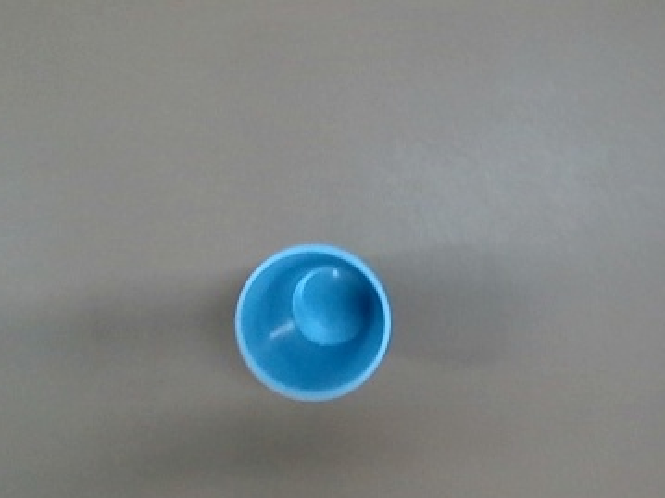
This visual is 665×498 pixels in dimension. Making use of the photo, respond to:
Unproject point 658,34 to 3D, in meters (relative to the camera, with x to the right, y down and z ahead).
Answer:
(0.215, -0.142, 0.464)

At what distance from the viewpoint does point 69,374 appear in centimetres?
50.7

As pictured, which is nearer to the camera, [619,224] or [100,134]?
[619,224]

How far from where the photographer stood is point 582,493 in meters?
0.47

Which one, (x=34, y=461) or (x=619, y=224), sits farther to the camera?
(x=34, y=461)

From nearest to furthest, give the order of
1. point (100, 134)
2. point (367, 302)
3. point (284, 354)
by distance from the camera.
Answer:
point (284, 354) → point (367, 302) → point (100, 134)

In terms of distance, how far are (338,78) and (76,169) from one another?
186 mm

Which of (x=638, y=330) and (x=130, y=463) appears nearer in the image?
(x=638, y=330)

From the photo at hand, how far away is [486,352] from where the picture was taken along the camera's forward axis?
0.48 meters

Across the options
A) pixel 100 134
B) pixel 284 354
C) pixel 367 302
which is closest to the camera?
pixel 284 354

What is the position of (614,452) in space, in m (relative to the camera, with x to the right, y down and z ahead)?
(0.194, 0.140, 0.470)

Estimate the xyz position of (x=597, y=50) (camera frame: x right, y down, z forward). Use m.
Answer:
(0.175, -0.131, 0.468)

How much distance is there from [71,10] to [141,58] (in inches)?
2.21

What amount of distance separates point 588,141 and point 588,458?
21.6cm

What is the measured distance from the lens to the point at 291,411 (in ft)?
1.61

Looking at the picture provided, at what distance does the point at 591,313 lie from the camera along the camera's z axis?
1.543 feet

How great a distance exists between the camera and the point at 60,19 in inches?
19.78

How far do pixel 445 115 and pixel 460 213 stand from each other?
0.07m

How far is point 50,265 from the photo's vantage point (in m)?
0.51

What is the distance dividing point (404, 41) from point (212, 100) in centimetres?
13.4

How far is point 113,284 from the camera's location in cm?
50.3

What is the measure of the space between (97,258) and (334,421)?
0.20 m

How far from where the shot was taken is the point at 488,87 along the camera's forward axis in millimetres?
475
